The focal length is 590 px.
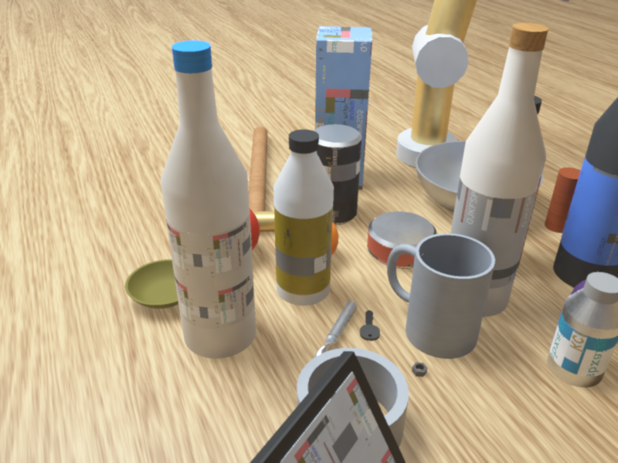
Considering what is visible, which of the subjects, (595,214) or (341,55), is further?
(341,55)

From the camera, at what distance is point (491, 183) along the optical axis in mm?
561

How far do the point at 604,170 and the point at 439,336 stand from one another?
247mm

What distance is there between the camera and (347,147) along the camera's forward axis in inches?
28.99

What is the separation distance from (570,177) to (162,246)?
1.728 feet

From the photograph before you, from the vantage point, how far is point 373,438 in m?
0.351

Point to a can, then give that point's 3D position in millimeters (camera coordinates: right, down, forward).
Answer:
(397, 234), at (108, 3, 721)

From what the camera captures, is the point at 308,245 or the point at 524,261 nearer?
the point at 308,245

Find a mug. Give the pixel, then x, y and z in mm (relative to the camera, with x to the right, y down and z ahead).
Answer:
[444,297], at (127, 62, 554)

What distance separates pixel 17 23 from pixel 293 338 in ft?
4.962

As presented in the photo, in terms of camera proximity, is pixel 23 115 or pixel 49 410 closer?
pixel 49 410

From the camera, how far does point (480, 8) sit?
1.875 meters

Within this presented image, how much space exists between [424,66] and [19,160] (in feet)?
2.154

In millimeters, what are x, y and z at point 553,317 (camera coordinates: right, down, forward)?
(269, 95, 648)

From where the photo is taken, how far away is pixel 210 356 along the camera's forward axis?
0.591m

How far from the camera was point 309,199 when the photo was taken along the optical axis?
1.928ft

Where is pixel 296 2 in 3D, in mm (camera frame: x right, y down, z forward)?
(-42, -749, 1927)

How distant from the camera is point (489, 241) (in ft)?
1.950

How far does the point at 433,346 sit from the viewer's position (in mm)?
589
